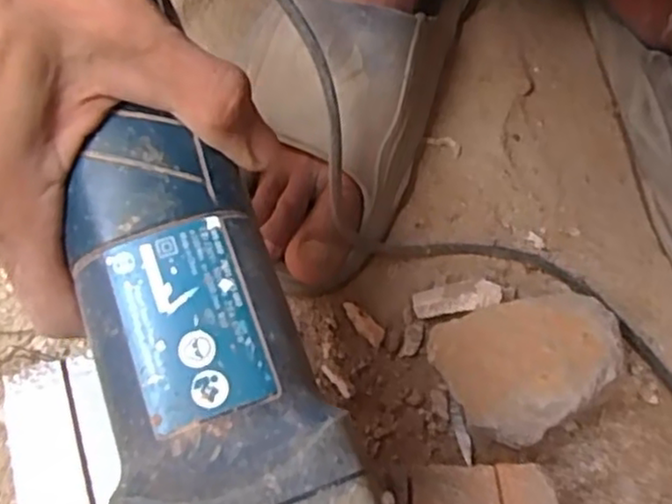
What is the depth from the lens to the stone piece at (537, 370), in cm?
34.6
